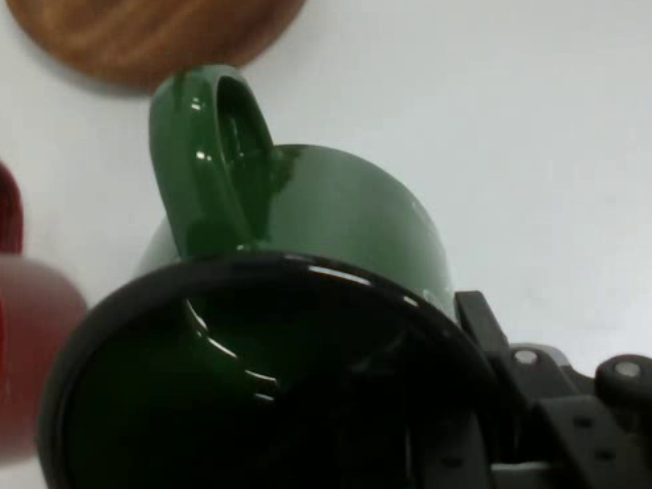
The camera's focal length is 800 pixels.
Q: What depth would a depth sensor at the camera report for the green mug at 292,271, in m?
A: 0.13
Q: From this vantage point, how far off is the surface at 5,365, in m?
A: 0.24
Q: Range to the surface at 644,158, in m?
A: 0.31
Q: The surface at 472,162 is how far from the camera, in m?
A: 0.32
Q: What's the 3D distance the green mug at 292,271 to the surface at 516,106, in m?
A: 0.22
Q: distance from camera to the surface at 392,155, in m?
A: 0.33
